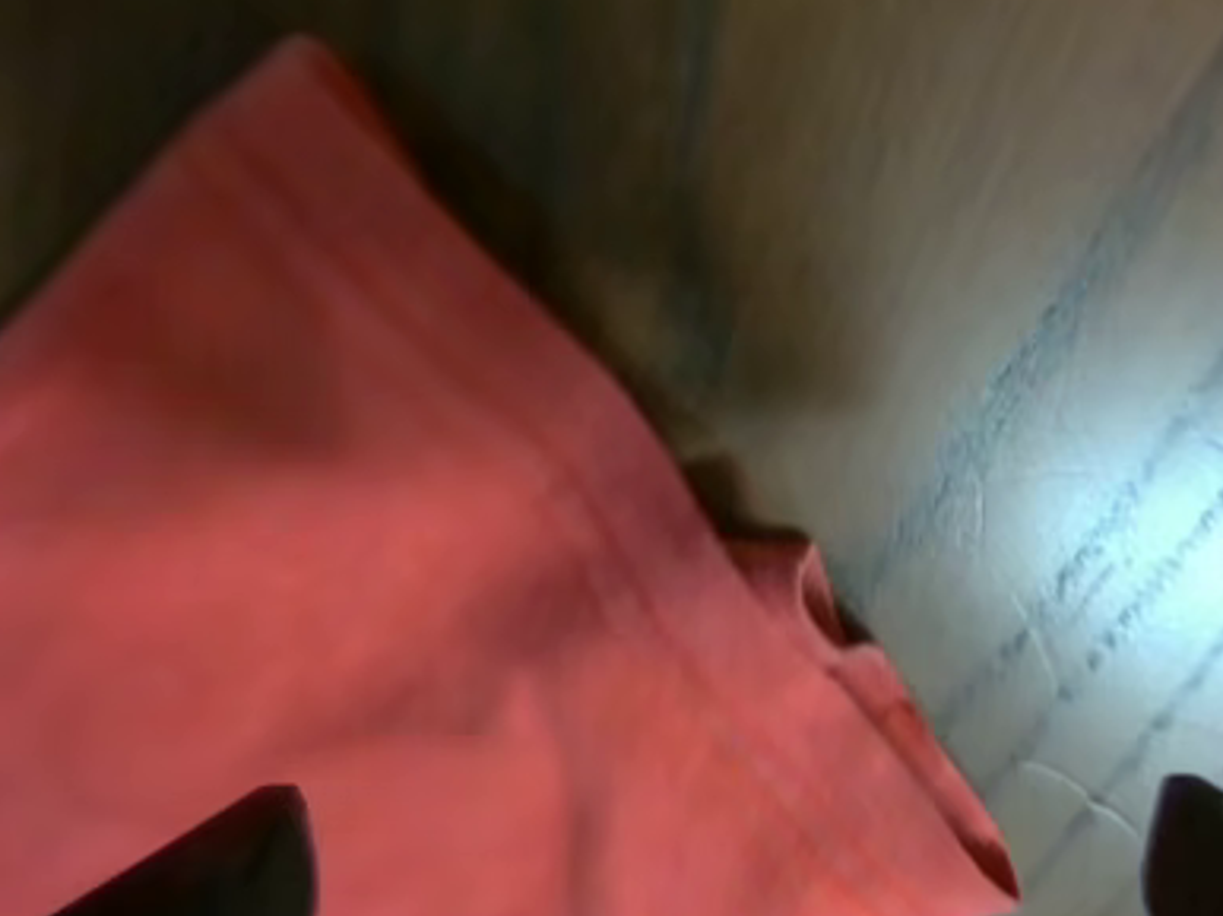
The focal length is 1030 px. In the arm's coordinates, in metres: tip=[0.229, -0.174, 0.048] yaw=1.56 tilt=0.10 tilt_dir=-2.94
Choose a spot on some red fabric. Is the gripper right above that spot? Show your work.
Red fabric: at (270, 537)
Where the gripper would land: (731, 615)
Error right in the picture ~ -0.064 m
Error up in the picture ~ 0.010 m
Picture right, in the arm's axes = (cos(yaw), sin(yaw)) = (cos(1.56), sin(1.56)) = (0.011, 1.000)
Picture up, in the arm's axes = (-sin(yaw), cos(yaw)) = (-1.000, 0.011)
Move = error right * picture right + error up * picture up = -0.064 * (0.011, 1.000) + 0.010 * (-1.000, 0.011) = (-0.011, -0.064) m
Goal = tip + move = (0.229, -0.174) + (-0.011, -0.064) = (0.218, -0.238) m
Length of the move = sqrt((-0.011)**2 + (-0.064)**2) = 0.065 m
Lined up (within 0.02 m)? 0.065 >= 0.02, so no
